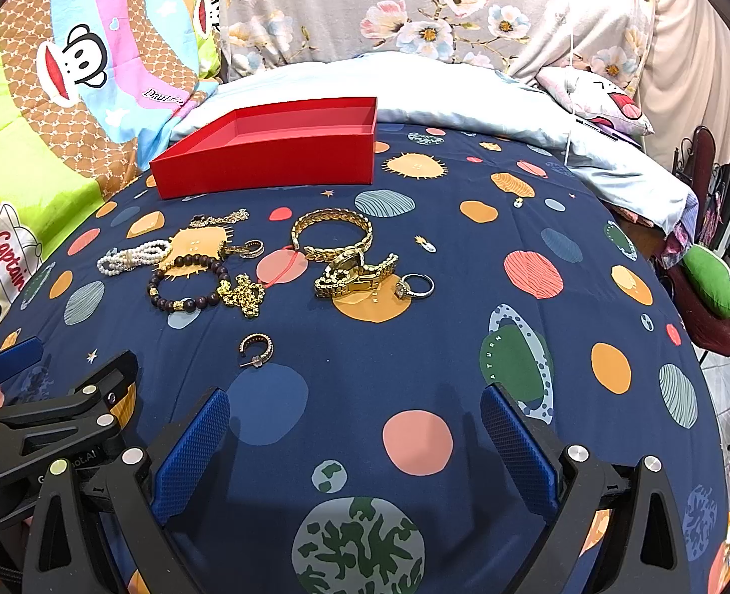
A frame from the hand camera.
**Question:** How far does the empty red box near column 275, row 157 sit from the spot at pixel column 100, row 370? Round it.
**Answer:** 23 centimeters.

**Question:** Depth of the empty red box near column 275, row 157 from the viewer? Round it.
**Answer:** 25 centimeters.

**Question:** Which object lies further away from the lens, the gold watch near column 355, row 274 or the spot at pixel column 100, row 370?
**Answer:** The gold watch near column 355, row 274.

